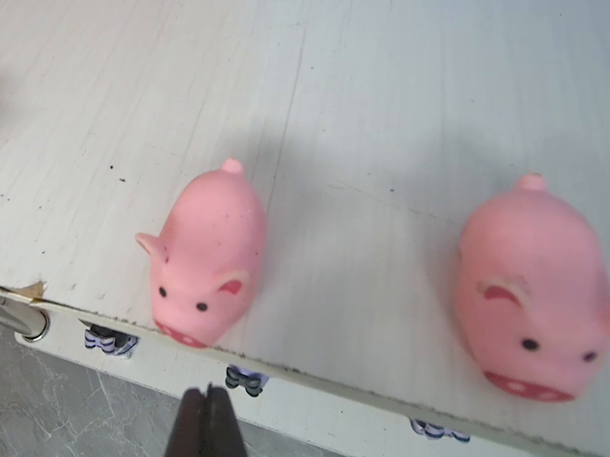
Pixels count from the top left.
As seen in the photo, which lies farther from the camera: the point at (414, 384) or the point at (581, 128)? the point at (581, 128)
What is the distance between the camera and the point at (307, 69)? approx. 17.1 centimetres
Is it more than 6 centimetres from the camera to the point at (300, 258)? yes
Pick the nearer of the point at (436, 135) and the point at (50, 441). the point at (436, 135)
